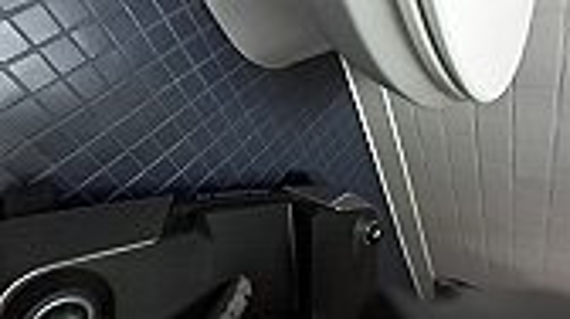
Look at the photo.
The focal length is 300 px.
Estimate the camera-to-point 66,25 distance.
48.3 cm
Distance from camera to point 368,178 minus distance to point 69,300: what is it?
84.0 cm
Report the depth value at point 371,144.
107.0 cm
